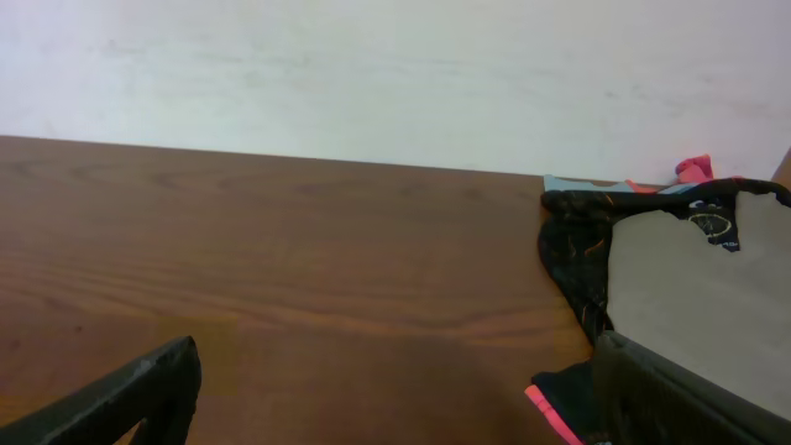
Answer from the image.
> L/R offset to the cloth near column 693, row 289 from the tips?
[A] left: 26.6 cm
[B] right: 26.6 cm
[B]
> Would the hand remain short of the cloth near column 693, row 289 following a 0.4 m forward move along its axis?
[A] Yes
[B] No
[B]
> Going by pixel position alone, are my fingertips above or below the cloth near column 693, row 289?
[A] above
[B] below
[B]
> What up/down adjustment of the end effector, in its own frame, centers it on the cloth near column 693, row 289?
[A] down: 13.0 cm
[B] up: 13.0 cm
[A]
